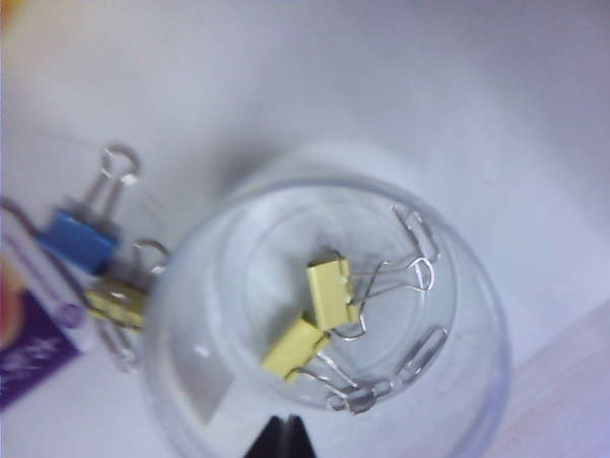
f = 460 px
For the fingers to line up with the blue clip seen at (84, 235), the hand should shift 9 centimeters to the left.
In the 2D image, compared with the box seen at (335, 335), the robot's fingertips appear lower.
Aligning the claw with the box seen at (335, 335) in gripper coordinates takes 1 centimeter to the right and 4 centimeters down.
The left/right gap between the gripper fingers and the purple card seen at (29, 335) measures 12 centimeters to the left.
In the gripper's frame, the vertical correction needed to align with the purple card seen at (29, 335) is 5 centimeters down.
